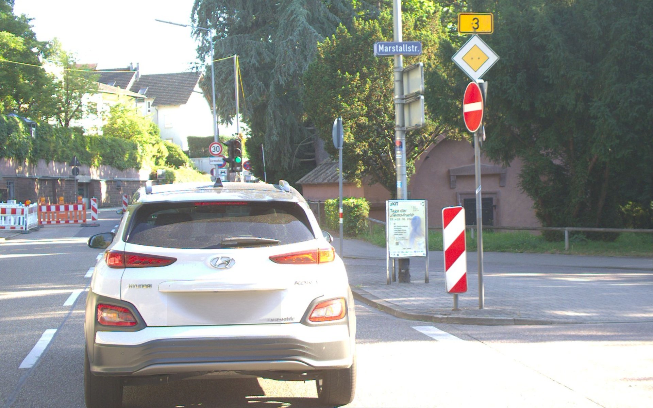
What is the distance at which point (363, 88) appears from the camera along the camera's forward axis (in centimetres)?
3409

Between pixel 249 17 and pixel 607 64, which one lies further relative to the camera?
pixel 249 17

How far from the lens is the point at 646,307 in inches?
586

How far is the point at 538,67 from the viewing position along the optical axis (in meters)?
29.7

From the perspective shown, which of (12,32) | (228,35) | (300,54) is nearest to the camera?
(300,54)

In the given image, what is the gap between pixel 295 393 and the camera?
24.2ft

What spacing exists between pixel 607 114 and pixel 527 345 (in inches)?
617

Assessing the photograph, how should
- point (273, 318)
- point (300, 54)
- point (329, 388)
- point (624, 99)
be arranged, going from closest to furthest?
point (273, 318) < point (329, 388) < point (624, 99) < point (300, 54)

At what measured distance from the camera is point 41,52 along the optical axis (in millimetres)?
69122

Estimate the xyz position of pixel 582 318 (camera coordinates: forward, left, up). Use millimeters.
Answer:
(13653, -3018, -1383)

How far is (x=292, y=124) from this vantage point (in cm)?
5294

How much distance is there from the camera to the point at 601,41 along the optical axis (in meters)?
27.3

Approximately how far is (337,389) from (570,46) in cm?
2061

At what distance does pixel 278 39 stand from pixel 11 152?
21049 mm

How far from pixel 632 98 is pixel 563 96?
1884 millimetres

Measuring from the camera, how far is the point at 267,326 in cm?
701

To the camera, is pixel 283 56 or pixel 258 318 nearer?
pixel 258 318

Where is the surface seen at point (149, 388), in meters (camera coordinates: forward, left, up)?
(6.83, 1.03, -1.10)

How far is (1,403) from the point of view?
8.39m

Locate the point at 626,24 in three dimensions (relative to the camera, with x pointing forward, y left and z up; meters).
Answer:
(26.09, -6.77, 3.89)

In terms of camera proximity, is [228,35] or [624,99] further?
[228,35]

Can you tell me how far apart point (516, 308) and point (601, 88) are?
1398 cm

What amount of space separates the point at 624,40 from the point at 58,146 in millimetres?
59129
